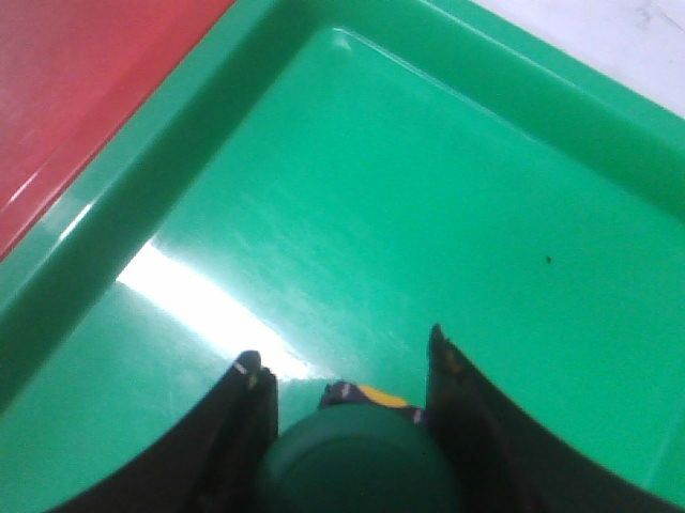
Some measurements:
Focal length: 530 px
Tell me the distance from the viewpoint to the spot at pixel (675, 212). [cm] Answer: Its depth is about 23.1 cm.
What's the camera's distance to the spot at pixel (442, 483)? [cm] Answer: 8.9 cm or so.
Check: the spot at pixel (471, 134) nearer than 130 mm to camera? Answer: No
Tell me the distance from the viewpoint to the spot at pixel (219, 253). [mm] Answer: Around 223 mm.
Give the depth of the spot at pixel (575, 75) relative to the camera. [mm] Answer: It's about 222 mm away.
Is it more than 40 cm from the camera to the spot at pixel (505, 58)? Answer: No
